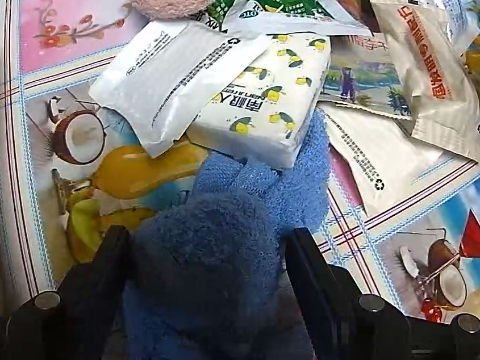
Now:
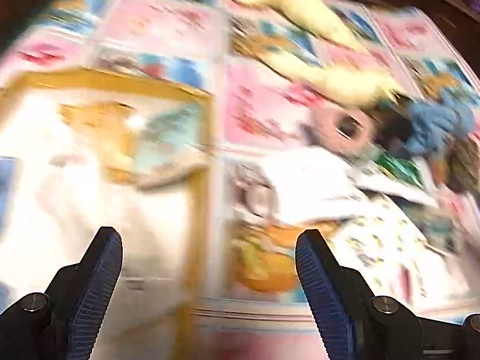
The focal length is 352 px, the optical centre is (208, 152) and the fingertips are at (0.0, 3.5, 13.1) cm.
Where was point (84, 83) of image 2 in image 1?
out of view
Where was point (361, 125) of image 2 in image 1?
out of view
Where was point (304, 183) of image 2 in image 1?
[141, 83]
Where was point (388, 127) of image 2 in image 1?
out of view
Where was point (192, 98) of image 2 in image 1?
out of view
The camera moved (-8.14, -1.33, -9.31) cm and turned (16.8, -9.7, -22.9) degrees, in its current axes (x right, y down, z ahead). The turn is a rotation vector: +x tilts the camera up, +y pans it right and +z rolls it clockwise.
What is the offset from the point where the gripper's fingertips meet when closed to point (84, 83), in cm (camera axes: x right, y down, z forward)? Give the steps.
Match in image 1: out of view, so can't triangulate
Depth by eye ≈ 29.4 cm
Right of the camera ≈ -11.0 cm
Down from the camera ≈ -6.1 cm
Offset = (right, down, depth) - fingertips = (-11.0, -6.1, 29.4) - (0.0, 3.5, 13.1) = (-11.0, -9.6, 16.3) cm
If I closed now, would that point be between the fingertips? no
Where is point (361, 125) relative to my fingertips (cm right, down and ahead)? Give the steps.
Match in image 1: out of view, so can't triangulate
Depth by eye ≈ 28.5 cm
Right of the camera ≈ 13.4 cm
Down from the camera ≈ -2.3 cm
Offset = (right, down, depth) - fingertips = (13.4, -2.3, 28.5) - (0.0, 3.5, 13.1) = (13.4, -5.8, 15.4) cm
If I closed now, would that point be between the fingertips? no
